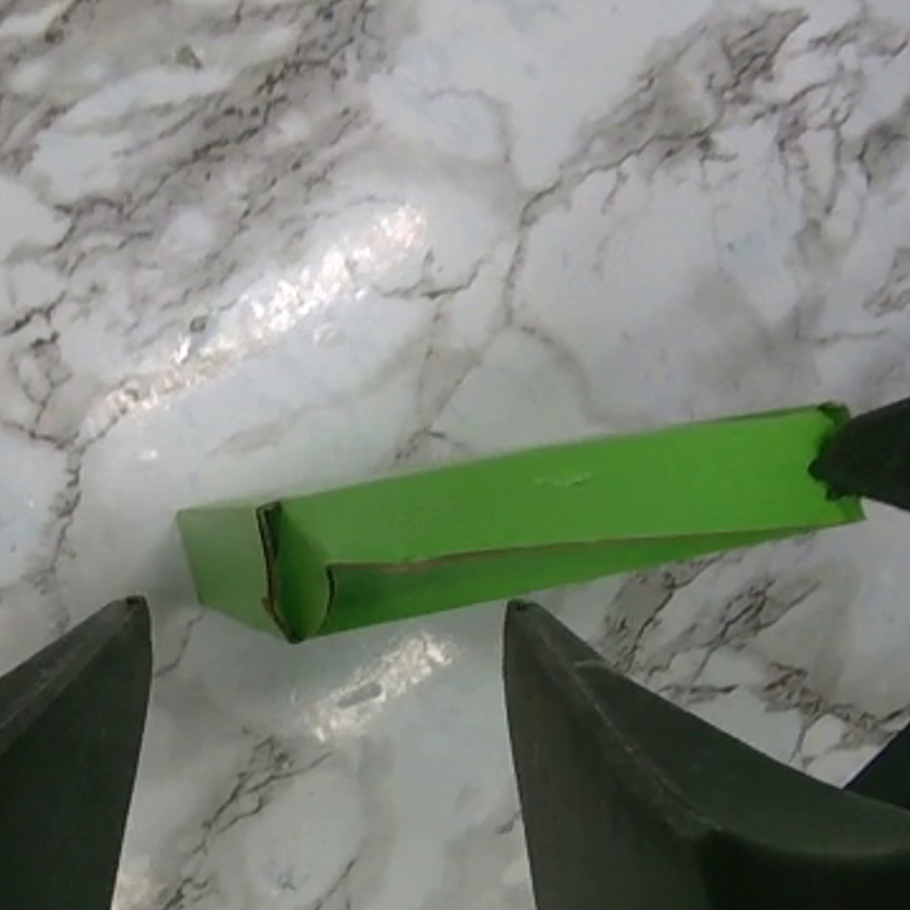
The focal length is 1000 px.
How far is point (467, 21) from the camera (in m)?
0.282
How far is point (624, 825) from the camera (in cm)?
8.5
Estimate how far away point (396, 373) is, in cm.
26.4
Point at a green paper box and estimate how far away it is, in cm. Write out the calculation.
Location: (300, 566)
Opposite edges: (511, 455), (534, 588)
Apparent size = √((534 − 511)² + (588 − 455)²) = 135 px
Physical size ≈ 2.4 cm
Distance from the camera = focal length × physical size ÷ apparent size = 1000 × 2.4 ÷ 135 = 17.8 cm
